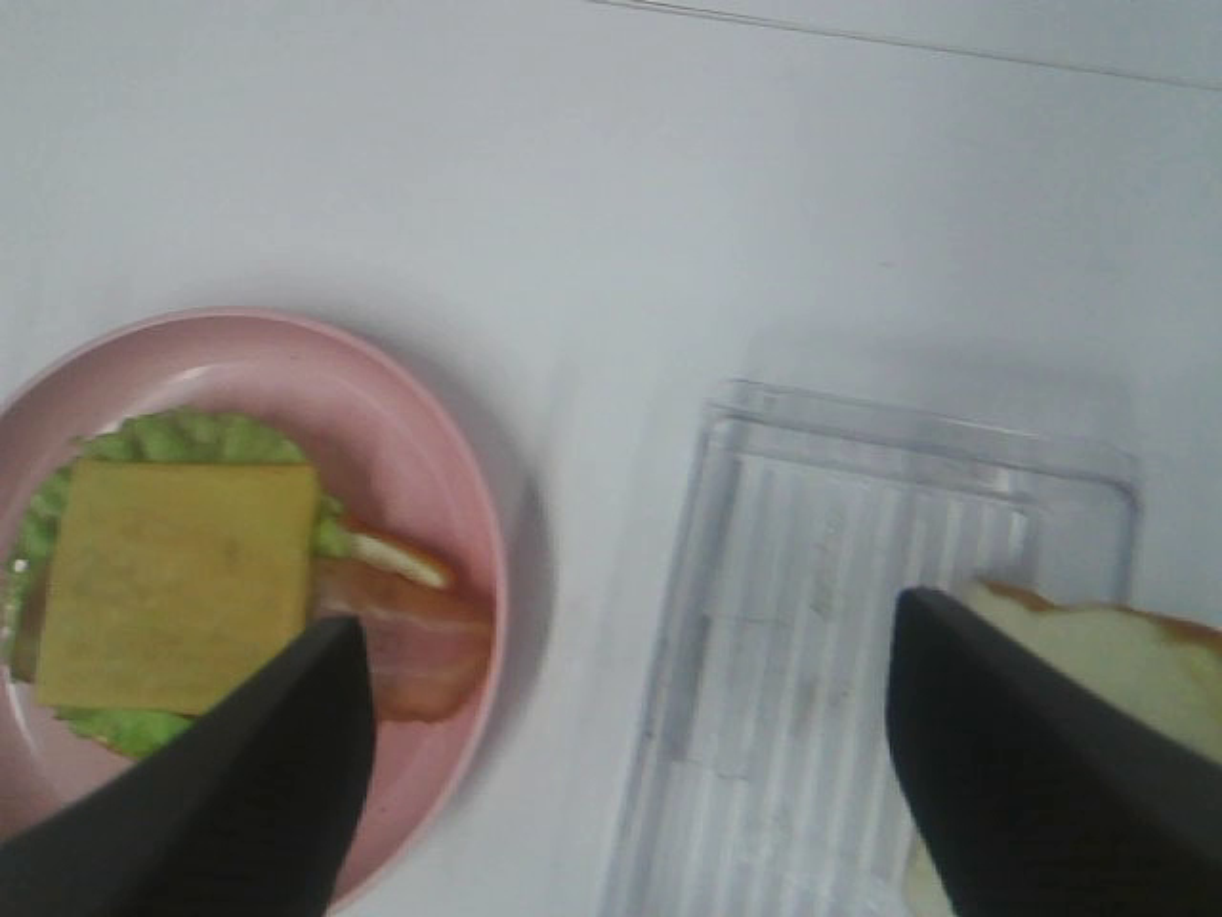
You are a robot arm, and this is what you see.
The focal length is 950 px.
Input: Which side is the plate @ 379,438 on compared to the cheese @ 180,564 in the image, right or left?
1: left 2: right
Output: 2
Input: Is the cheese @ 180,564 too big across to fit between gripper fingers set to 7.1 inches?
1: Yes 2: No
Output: 2
